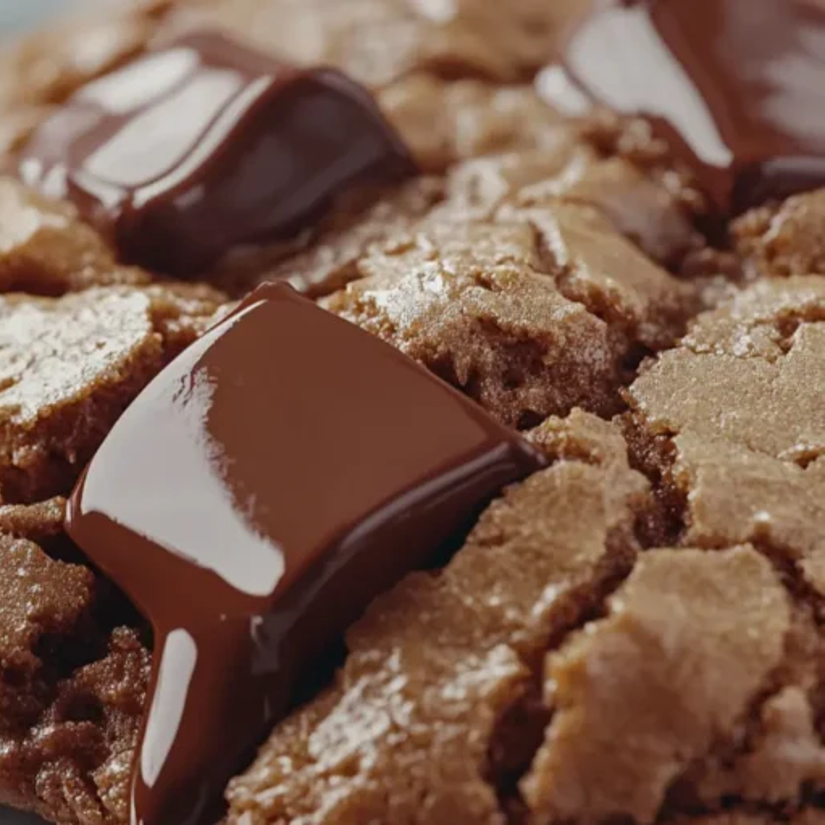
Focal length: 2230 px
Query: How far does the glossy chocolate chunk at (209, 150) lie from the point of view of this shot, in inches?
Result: Approximately 4 in.
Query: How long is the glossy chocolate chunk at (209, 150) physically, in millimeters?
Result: Roughly 18 mm at its longest.
